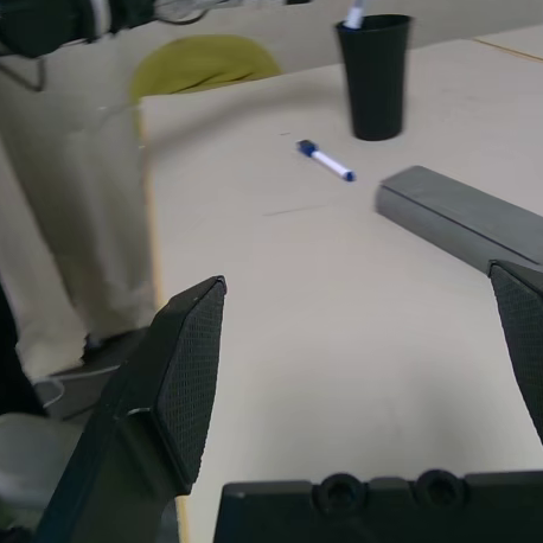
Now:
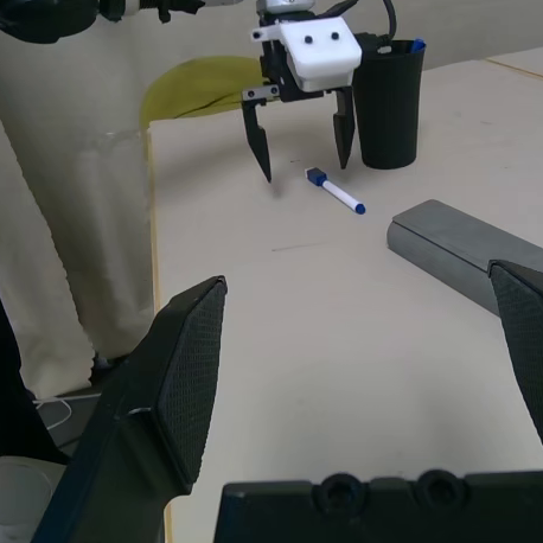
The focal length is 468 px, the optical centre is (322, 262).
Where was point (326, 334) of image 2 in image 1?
[318, 288]
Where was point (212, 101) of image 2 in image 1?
[204, 79]
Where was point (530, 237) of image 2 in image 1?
[510, 200]
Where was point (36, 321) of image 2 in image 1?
[27, 302]
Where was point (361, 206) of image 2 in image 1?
[350, 174]
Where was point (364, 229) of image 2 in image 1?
[353, 194]
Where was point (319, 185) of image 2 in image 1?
[310, 156]
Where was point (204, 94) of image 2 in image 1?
[193, 73]
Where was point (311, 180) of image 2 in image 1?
[301, 151]
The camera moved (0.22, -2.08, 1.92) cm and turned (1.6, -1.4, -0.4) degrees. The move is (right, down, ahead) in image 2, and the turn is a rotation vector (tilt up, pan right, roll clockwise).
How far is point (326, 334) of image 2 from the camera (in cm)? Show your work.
Match in image 1: (318, 288)
Lens distortion: small
Corrected for the turn = (318, 288) rotated by (-1.6, 1.4, 0.4) degrees = (329, 301)
Parallax in y = 301 - 334 = -33 px
Pixels from centre = 301 - 262 = 39 px
Depth = (focal length · move down - pixels from centre · move ahead) / parallax = (468 · (-2.08) - 39 · 1.92) / (-33) = (-973.44 - 74.88) / (-33) = -1048.32 / (-33) = 31.8 cm
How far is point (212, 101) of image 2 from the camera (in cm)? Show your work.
Match in image 1: (204, 79)
Lens distortion: small
Corrected for the turn = (204, 79) rotated by (-1.6, 1.4, 0.4) degrees = (218, 94)
Parallax in y = 94 - 101 = -7 px, too small to triangulate
Depth ≈ 100.4 cm
